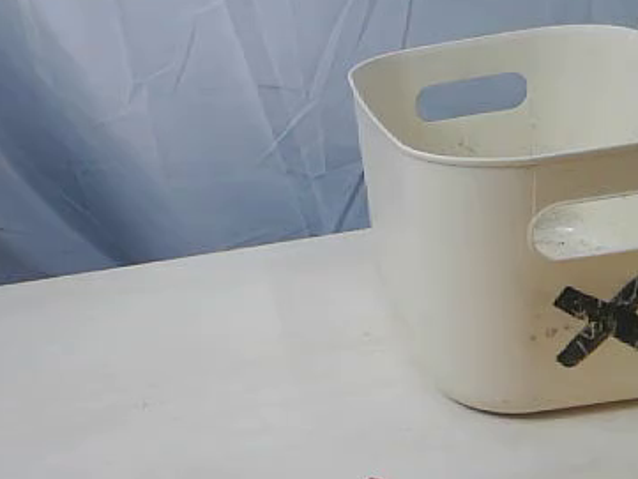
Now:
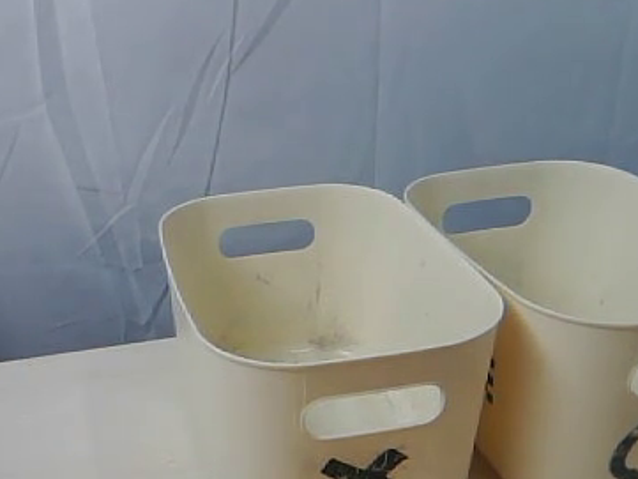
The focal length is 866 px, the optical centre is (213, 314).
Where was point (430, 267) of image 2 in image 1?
out of view
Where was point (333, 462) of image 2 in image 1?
[569, 291]
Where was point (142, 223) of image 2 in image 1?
[325, 121]
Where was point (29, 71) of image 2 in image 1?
out of view
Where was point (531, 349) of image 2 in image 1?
out of view
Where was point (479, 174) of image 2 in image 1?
out of view
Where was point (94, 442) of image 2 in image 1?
[281, 320]
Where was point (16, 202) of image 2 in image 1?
[195, 106]
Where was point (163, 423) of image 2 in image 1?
[356, 301]
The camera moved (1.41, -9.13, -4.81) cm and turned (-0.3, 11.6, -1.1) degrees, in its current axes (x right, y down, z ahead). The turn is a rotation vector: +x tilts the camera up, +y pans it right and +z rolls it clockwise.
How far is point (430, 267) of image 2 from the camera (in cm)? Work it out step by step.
Same point in image 1: out of view, so can't triangulate
Depth ≈ 57.6 cm
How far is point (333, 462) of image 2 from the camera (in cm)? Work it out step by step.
Same point in image 1: (569, 291)
Lens distortion: small
Corrected for the turn = (569, 291) rotated by (0.3, -11.6, 1.1) degrees = (378, 293)
Disparity in y = 293 - 462 = -169 px
Pixels from centre = 293 - 314 = -21 px
Depth = (focal length * move down - pixels from centre * move ahead) / disparity = (866 * (-9.13) - (-21) * (-4.81)) / (-169) = (-7906.58 - 101.01) / (-169) = -8007.59 / (-169) = 47.4 cm
